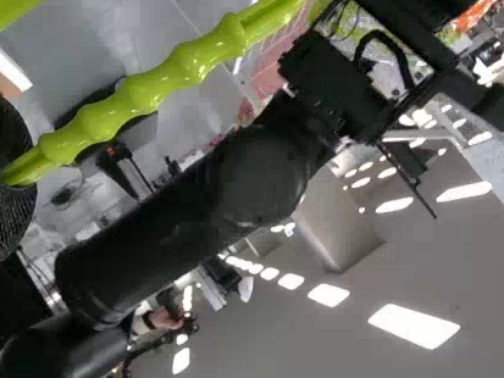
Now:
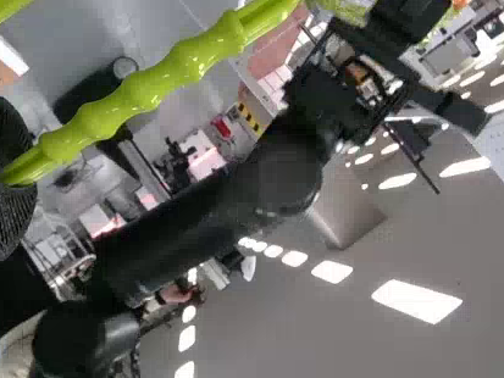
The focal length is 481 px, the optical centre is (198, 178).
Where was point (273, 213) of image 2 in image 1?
moved
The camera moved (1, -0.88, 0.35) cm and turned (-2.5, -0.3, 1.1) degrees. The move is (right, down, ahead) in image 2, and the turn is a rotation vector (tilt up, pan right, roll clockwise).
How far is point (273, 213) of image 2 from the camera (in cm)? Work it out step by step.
Match in image 1: it moved, so can't triangulate
Estimated depth ≈ 43.9 cm
